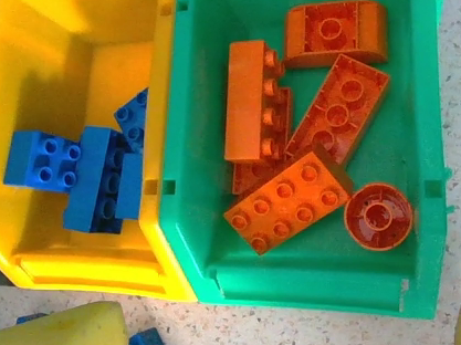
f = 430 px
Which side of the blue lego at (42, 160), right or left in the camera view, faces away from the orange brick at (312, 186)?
left
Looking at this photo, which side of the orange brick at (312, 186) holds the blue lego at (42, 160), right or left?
left
